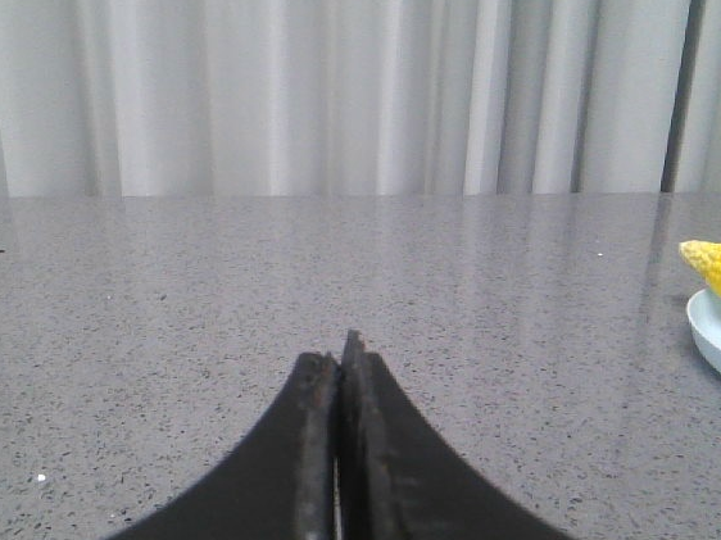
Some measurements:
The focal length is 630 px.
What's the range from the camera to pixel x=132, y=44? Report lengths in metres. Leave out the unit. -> 0.671
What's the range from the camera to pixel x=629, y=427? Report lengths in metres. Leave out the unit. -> 0.303
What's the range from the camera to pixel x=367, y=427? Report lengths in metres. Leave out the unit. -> 0.090
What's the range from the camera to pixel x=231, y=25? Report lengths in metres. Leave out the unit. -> 0.690
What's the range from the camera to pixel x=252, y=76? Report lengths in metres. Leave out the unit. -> 0.708
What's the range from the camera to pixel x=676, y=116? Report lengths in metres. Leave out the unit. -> 0.780
